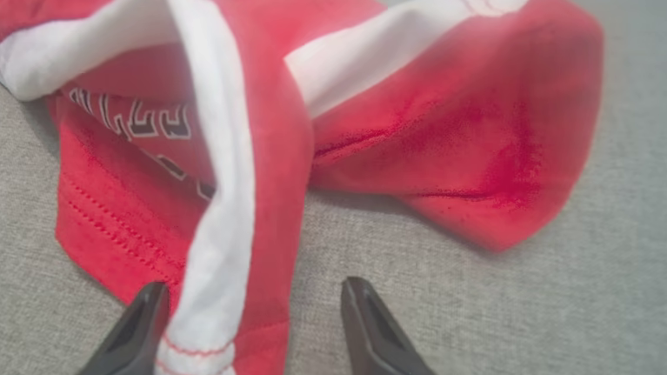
I'd like the distance from the camera to the spot at pixel (269,230).

0.086 meters

What is the distance between the camera and the spot at pixel (609,283)?

0.122 meters

I want the depth gap: how far behind the spot at pixel (427,315) is the spot at pixel (645,133)?

0.061 meters

Check whether the spot at pixel (372,360) lies at a greater depth than the spot at pixel (67,271).

No

distance from camera to the spot at pixel (332,348)?

0.104 meters

how far the spot at pixel (67,271) from the spot at pixel (427,315)

0.104 meters

Say how far the spot at pixel (332,348) is from the spot at pixel (372,360).

0.025 meters

